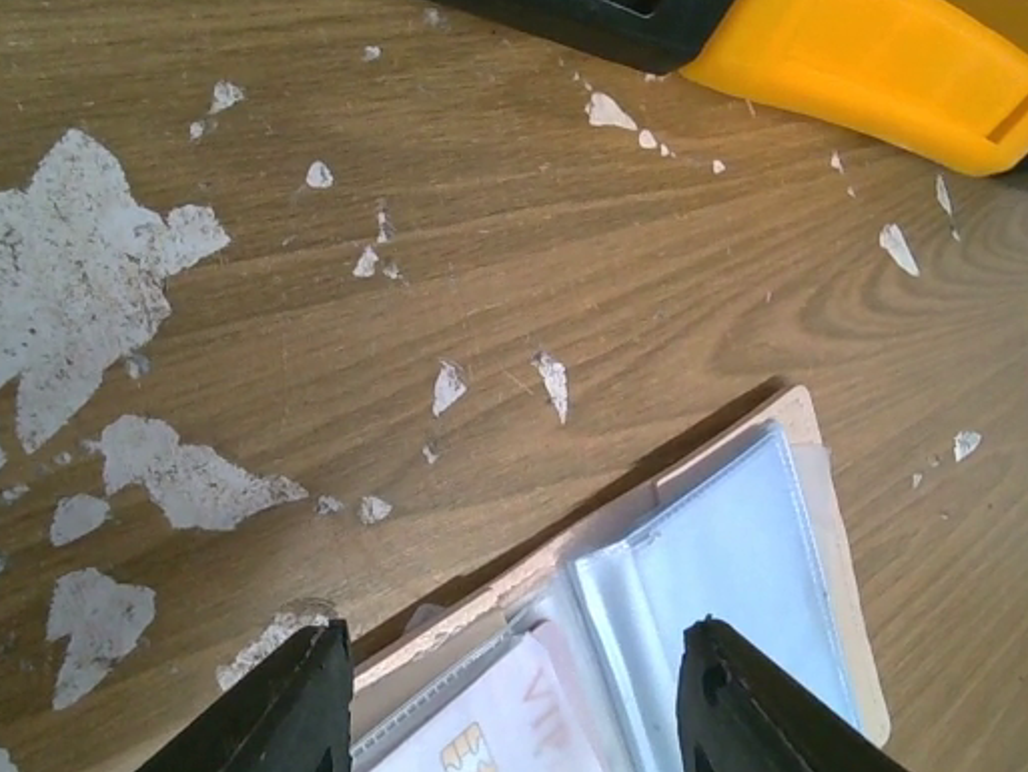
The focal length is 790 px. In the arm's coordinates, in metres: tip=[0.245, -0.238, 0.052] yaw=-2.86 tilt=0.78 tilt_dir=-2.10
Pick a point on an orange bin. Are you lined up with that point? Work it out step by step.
Orange bin: at (958, 61)
Where the gripper would land if lowered straight down: (361, 611)
Error right in the image ≈ 0.118 m
Error up in the image ≈ 0.109 m
Image right, in the arm's axes = (cos(yaw), sin(yaw)) = (cos(-2.86), sin(-2.86)) = (-0.961, -0.278)
Image up, in the arm's axes = (-sin(yaw), cos(yaw)) = (0.278, -0.961)
Move = error right × image right + error up × image up = 0.118 × (-0.961, -0.278) + 0.109 × (0.278, -0.961) = (-0.083, -0.138) m
New position = tip + move = (0.245, -0.238) + (-0.083, -0.138) = (0.162, -0.376) m
Distance to move = √((-0.083)² + (-0.138)²) = 0.161 m
Lined up (within 0.02 m)? 0.161 ≥ 0.02, so no
